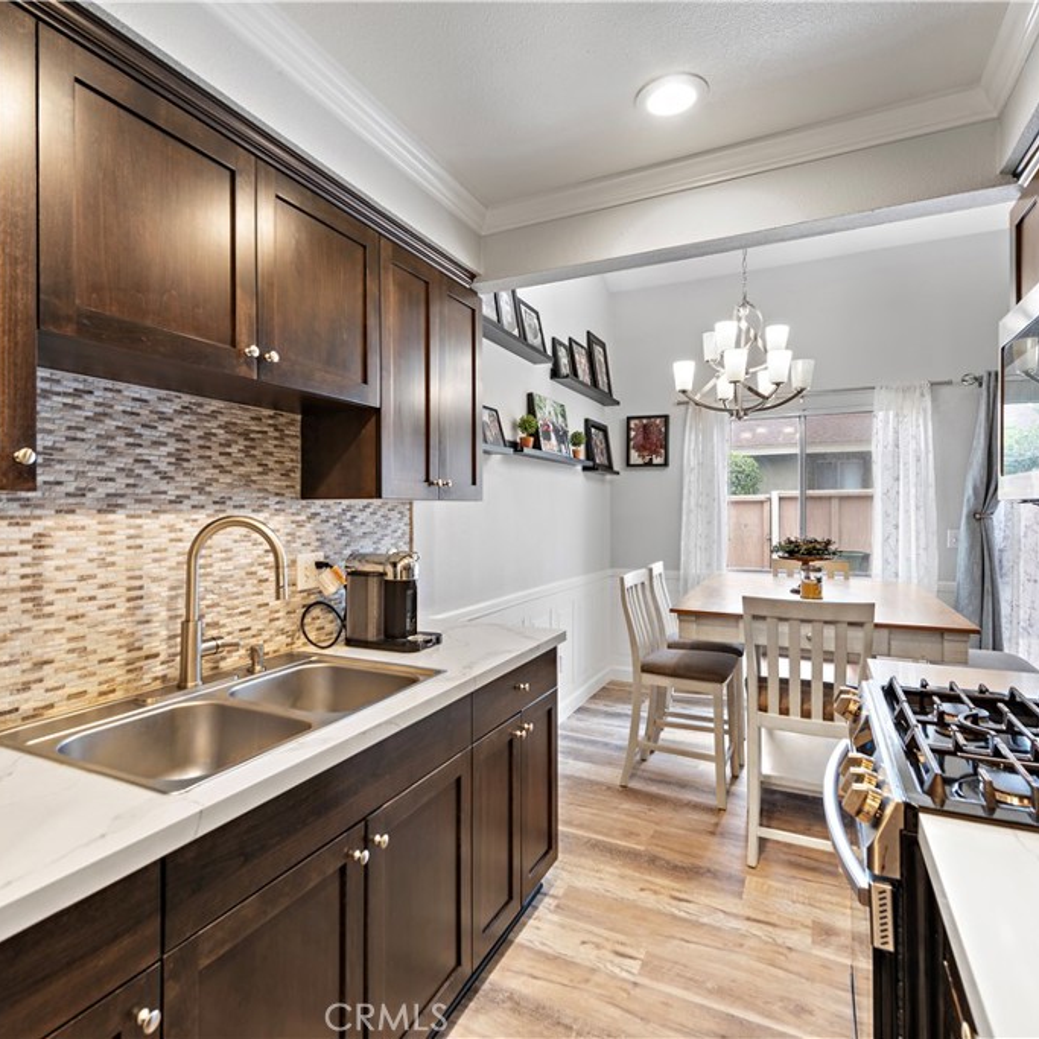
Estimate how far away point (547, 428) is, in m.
3.82
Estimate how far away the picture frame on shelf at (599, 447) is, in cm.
458.2
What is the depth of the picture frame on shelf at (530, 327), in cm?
348.4
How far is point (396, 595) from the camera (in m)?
2.00
